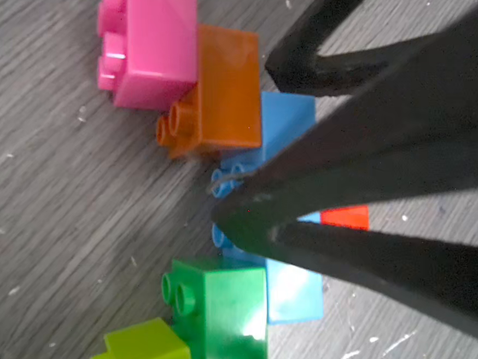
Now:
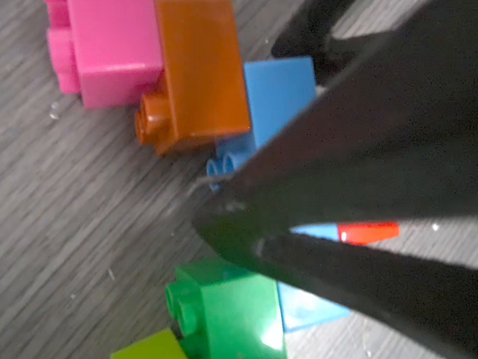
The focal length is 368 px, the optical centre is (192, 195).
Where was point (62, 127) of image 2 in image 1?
[89, 129]
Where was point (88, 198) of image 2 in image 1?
[113, 192]
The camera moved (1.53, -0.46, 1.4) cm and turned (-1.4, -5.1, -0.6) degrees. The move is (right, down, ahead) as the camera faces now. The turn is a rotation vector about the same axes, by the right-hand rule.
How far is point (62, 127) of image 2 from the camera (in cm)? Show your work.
Match in image 1: (89, 129)
Lens distortion: small
With the camera's turn undone = (89, 129) rotated by (1.4, 5.1, 0.6) degrees = (124, 120)
Disparity in x = 124 - 62 = 62 px
Pixels from centre = 124 - 192 = -68 px
Depth = (focal length · move right - pixels from centre · move ahead) / disparity = (368 · 1.53 - (-68) · 1.4) / 62 = (563.04 - (-95.2)) / 62 = 658.24 / 62 = 10.6 cm
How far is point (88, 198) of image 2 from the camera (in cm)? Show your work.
Match in image 1: (113, 192)
Lens distortion: small
With the camera's turn undone = (113, 192) rotated by (1.4, 5.1, 0.6) degrees = (147, 182)
Disparity in x = 147 - 88 = 59 px
Pixels from centre = 147 - 192 = -45 px
Depth = (focal length · move right - pixels from centre · move ahead) / disparity = (368 · 1.53 - (-45) · 1.4) / 59 = (563.04 - (-63)) / 59 = 626.04 / 59 = 10.6 cm
